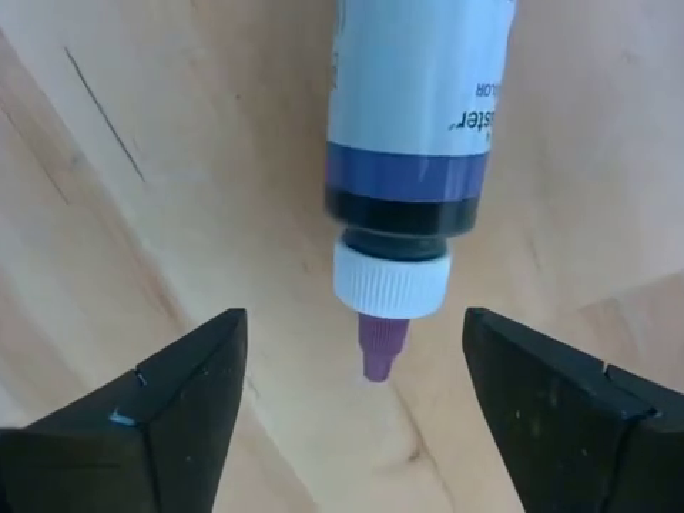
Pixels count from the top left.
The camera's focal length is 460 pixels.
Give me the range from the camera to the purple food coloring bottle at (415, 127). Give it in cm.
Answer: 8.8 centimeters
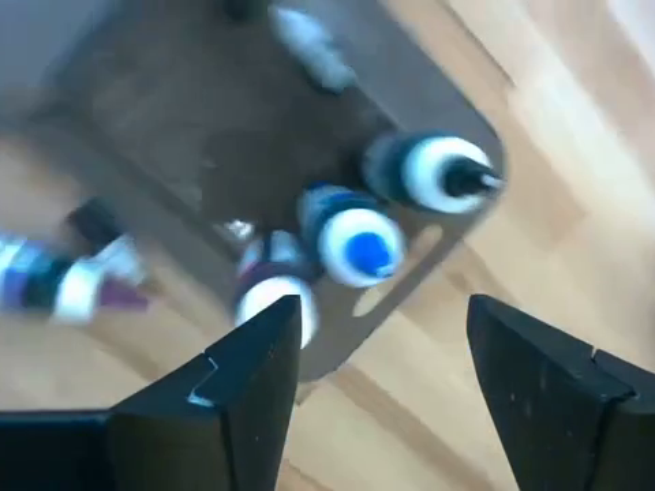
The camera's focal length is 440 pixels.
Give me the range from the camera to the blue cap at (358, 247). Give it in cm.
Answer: 17.6 centimeters
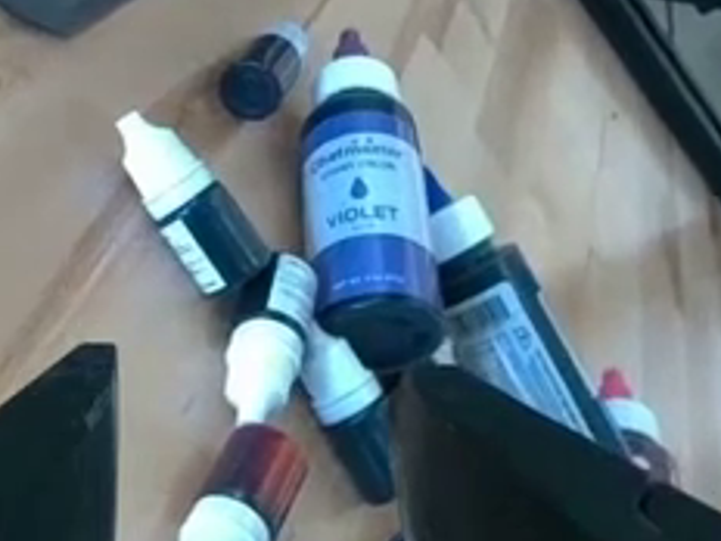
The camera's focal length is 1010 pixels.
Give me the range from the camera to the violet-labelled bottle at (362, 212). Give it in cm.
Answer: 26.6 centimeters
